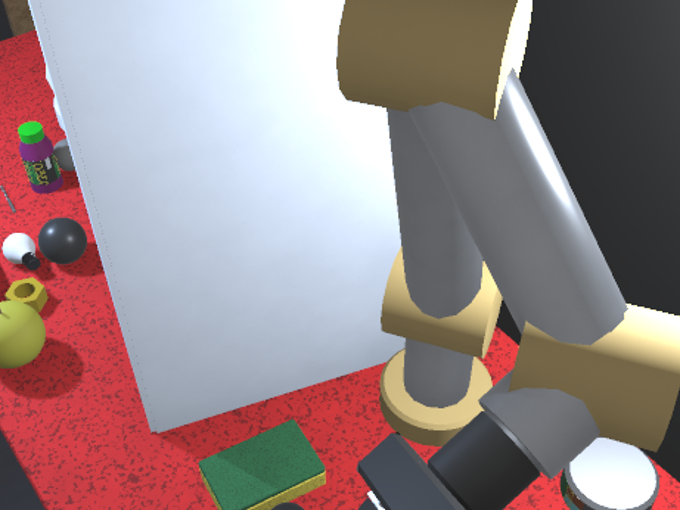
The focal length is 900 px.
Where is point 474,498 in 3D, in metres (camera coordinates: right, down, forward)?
(0.081, 0.147, 0.537)

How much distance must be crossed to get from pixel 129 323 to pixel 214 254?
0.101 metres

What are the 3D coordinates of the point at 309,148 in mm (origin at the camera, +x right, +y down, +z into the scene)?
(-25, -87, 734)

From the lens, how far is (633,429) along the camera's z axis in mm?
533

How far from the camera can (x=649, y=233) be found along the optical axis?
39.90 inches

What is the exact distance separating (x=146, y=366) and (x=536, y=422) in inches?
16.49

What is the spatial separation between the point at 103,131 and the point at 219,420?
1.208 ft

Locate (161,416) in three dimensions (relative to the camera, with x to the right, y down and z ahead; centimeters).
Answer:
(-17.8, 16.1, 88.5)

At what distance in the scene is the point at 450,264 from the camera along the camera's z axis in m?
0.697

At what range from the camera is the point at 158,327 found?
0.803m

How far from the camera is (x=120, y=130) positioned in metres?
0.658

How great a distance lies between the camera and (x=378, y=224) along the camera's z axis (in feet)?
2.697

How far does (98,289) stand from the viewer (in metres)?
1.050

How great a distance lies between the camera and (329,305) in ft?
2.855

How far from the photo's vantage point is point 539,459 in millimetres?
536
